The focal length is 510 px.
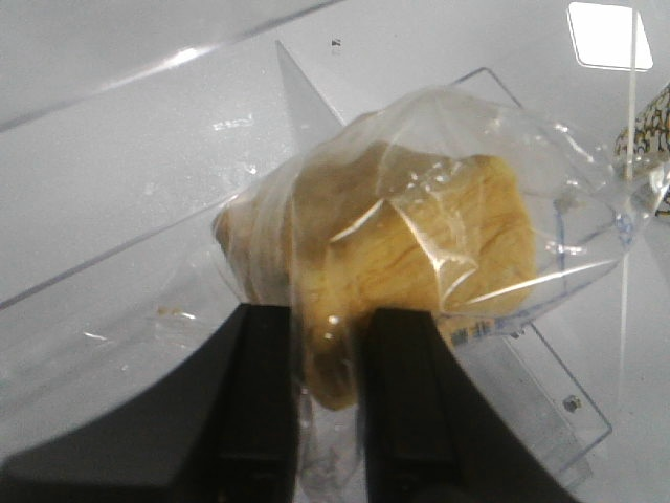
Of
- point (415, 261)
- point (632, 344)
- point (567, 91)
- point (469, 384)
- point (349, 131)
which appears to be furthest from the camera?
point (567, 91)

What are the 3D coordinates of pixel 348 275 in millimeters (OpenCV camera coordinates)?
(3, 10, 112)

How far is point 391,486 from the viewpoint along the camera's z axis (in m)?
0.077

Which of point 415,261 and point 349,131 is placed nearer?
point 415,261

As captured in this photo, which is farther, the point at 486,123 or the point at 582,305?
the point at 582,305

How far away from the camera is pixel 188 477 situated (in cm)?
6.3

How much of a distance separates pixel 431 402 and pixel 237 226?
0.079 metres

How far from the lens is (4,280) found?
27.4 cm

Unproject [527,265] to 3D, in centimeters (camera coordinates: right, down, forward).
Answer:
(4.9, 1.0, 13.3)

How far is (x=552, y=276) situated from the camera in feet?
0.451

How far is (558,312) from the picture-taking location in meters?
0.306

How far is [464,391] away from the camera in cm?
8.8

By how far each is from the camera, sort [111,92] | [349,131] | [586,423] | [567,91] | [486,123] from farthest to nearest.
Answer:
[567,91] → [111,92] → [586,423] → [486,123] → [349,131]

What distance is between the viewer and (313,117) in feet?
1.122

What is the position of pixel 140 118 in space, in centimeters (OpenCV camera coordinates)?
(-12.3, -6.9, 32.5)

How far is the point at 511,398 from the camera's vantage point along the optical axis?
0.281 meters

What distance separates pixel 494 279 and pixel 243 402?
7.3cm

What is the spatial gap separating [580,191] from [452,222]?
10.7 cm

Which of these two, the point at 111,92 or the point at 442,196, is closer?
the point at 442,196

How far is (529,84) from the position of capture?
0.376 meters

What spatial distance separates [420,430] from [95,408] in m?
0.226

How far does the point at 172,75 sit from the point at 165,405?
30.5 centimetres

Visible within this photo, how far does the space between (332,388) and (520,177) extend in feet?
0.279
